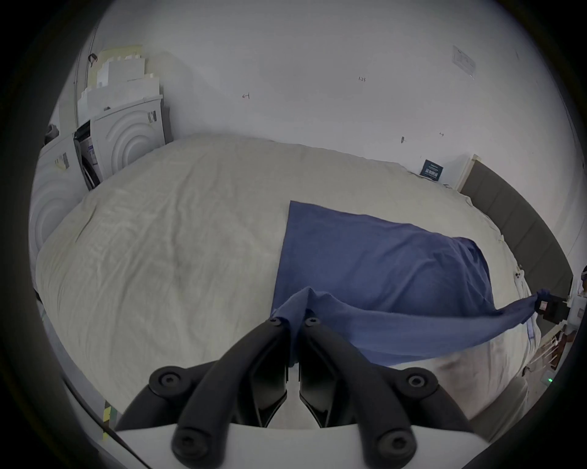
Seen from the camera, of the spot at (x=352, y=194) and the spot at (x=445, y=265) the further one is the spot at (x=352, y=194).
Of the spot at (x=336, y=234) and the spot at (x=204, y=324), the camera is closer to the spot at (x=204, y=324).
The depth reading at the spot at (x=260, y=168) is 549 mm.
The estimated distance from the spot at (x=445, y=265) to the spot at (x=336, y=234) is 293 mm.
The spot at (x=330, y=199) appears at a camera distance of 455 mm.
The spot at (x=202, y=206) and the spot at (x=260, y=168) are 258 mm apart.
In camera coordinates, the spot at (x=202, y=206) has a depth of 373 mm.
